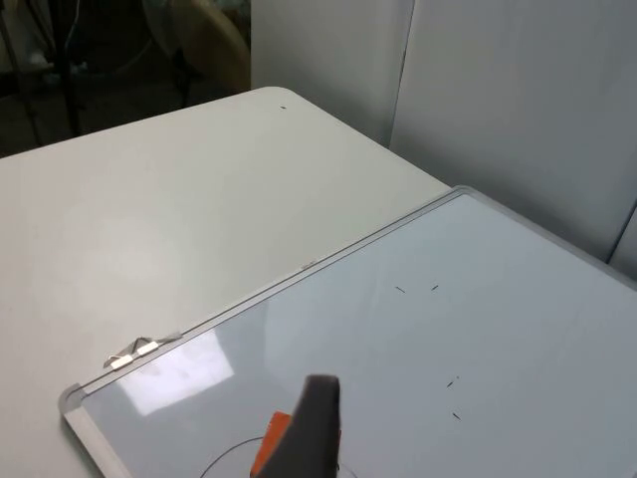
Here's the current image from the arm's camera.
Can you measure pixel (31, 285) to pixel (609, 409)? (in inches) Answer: 23.3 inches
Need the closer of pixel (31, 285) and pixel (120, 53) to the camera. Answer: pixel (31, 285)
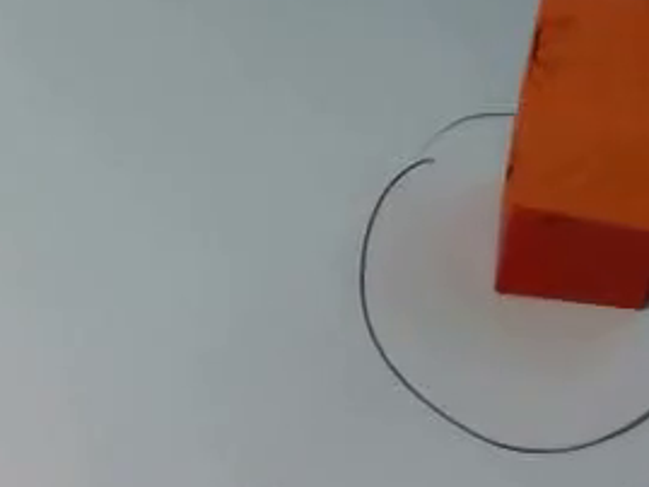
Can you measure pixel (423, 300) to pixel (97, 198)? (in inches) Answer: 4.8 inches
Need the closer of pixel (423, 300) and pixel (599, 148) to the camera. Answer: pixel (599, 148)
